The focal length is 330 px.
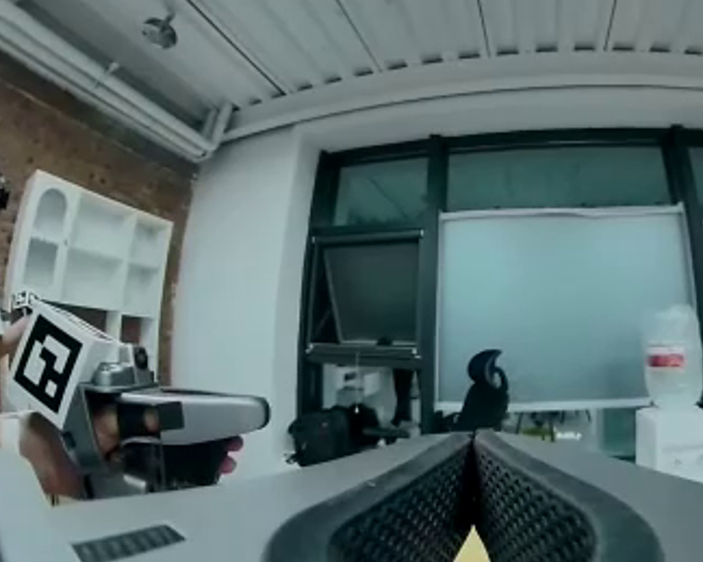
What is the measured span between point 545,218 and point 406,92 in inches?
47.32

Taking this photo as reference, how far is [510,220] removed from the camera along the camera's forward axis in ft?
6.097

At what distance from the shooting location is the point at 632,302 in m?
1.420

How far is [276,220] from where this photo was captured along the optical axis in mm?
2338

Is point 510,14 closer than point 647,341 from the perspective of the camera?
No

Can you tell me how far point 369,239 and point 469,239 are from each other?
0.680m

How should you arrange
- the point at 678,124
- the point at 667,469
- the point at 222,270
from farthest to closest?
1. the point at 222,270
2. the point at 678,124
3. the point at 667,469

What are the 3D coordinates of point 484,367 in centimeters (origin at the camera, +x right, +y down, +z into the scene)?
(56.6, 39.4, 135.1)

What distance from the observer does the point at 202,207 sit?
2811 mm

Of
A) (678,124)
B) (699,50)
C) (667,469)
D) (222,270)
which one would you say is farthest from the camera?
(222,270)

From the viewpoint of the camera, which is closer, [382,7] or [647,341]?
[647,341]

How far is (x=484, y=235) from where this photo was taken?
6.334 feet

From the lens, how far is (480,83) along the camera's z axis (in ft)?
5.537

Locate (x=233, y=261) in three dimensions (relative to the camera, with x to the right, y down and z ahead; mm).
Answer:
(-849, -134, 2486)

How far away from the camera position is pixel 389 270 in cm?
227.8

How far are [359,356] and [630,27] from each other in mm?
2599

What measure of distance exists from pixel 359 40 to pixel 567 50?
49.72 inches

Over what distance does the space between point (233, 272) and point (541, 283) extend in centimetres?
207.8

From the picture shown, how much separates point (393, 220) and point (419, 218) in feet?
0.584

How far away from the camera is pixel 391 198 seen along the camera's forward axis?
2.412 m

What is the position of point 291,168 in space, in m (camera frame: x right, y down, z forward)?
(-0.442, -0.776, 2.365)

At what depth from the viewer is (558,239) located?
1.692 meters

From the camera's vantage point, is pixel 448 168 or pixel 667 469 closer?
pixel 667 469
